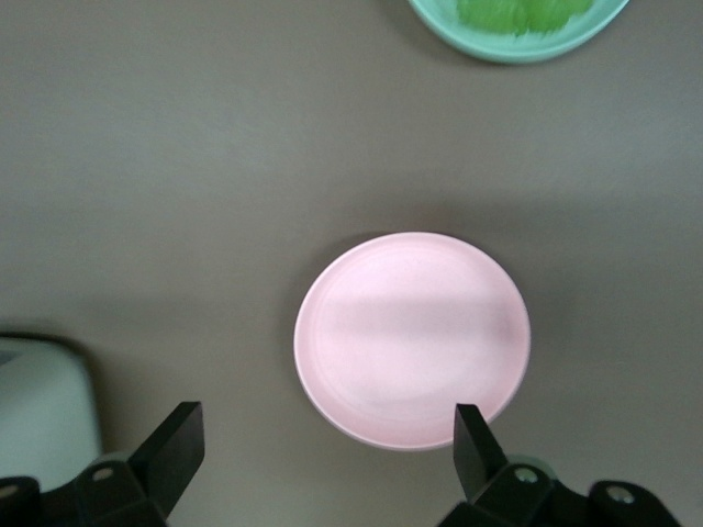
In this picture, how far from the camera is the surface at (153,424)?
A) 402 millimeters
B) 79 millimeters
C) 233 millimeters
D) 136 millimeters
A

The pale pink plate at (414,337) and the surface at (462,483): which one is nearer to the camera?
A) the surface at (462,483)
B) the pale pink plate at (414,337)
A

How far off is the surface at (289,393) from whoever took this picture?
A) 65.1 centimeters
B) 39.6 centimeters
B

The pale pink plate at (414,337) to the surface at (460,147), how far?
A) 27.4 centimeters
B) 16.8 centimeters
B

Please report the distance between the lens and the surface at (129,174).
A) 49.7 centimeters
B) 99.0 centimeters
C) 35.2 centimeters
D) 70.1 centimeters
C

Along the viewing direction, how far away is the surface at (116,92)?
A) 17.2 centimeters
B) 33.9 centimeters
B

